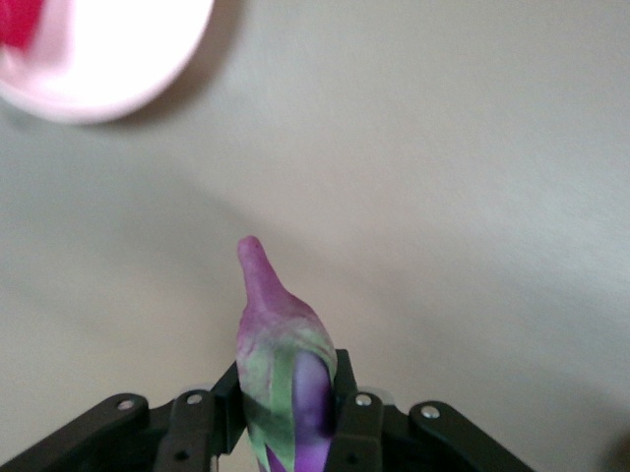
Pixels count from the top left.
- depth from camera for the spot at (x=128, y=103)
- Relative to the camera, the spot at (x=128, y=103) sits at a depth of 24.5 cm.
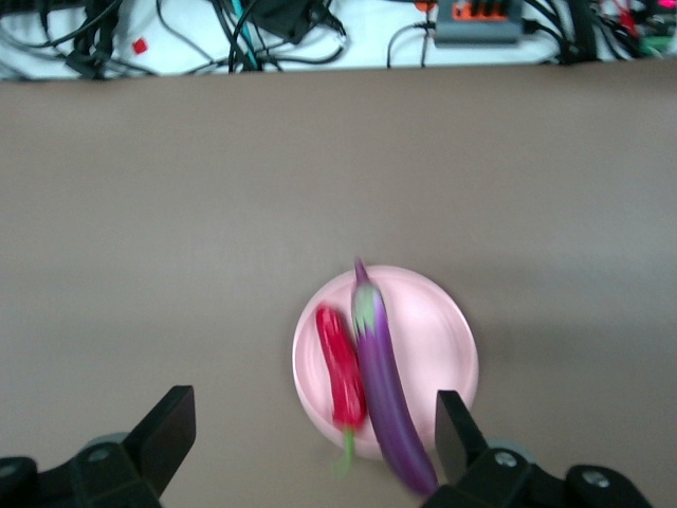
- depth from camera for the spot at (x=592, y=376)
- Relative to the camera, the spot at (x=592, y=376) sits at a depth of 44.1 cm.
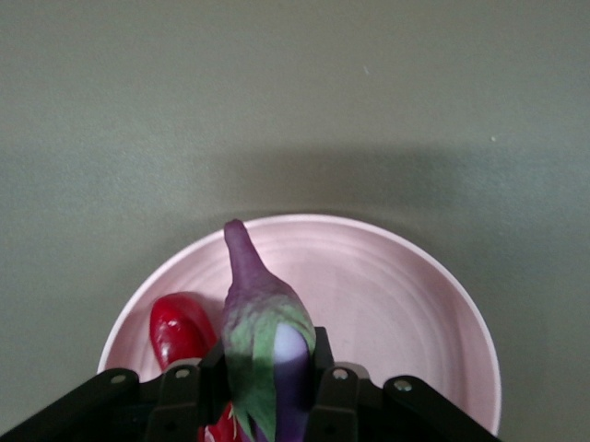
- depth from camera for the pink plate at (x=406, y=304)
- Relative to the camera, the pink plate at (x=406, y=304) sits at a depth of 18.8 cm.
